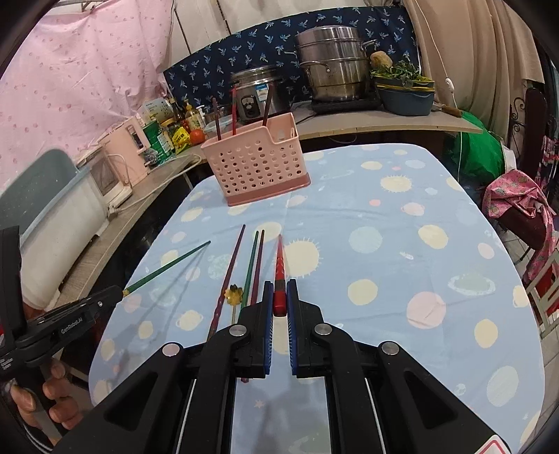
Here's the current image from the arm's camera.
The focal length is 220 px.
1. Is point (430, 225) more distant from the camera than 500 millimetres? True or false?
False
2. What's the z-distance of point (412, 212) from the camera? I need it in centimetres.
Point (412, 212) sits about 29.5 centimetres away.
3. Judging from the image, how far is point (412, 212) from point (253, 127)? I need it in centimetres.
That's roughly 34.2 centimetres.
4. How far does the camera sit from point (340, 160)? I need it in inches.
It's about 19.0 inches away.
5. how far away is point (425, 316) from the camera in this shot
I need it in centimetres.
Depth: 18.3 centimetres.
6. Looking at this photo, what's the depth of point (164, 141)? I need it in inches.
Maybe 31.6 inches.
